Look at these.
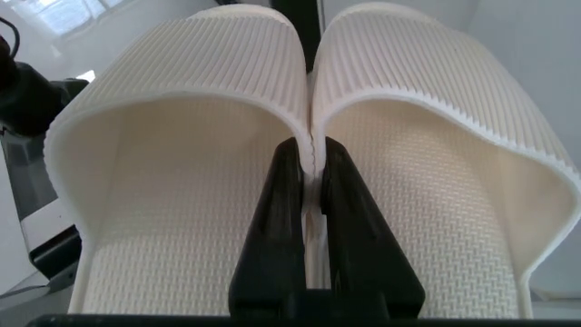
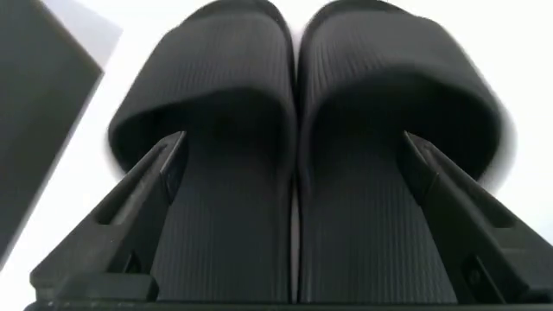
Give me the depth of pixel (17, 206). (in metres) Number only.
0.378
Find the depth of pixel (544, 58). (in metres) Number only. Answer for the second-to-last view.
0.399
